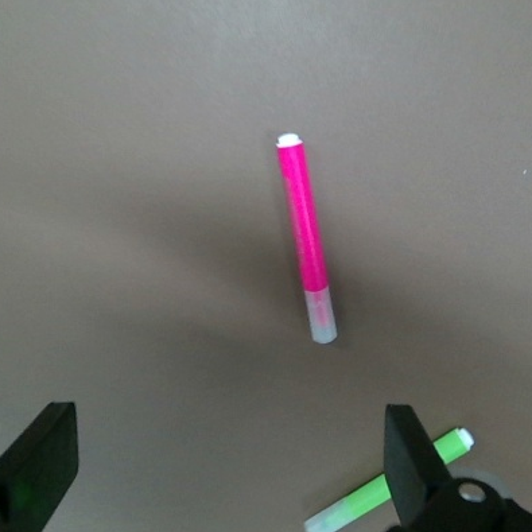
Seen from the wrist camera, the slim magenta-pink marker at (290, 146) sits off the gripper axis vertically, at 4 inches up.
From the lens, the slim magenta-pink marker is about 12 inches away.
To center on the slim magenta-pink marker, the arm must translate right.
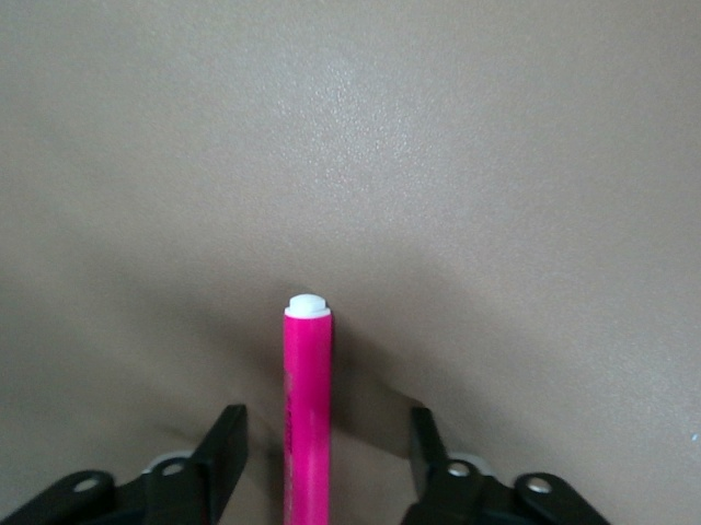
Seen from the wrist camera, the slim magenta-pink marker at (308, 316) sits off the gripper axis vertically, at 2 inches up.
From the lens, the slim magenta-pink marker is about 5 inches away.
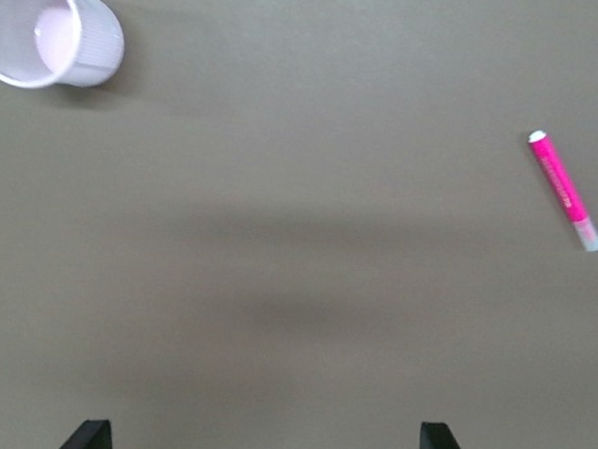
Seen from the wrist camera, the slim magenta-pink marker sits off the gripper axis vertically, at 4 inches up.
From the lens, the slim magenta-pink marker is about 19 inches away.
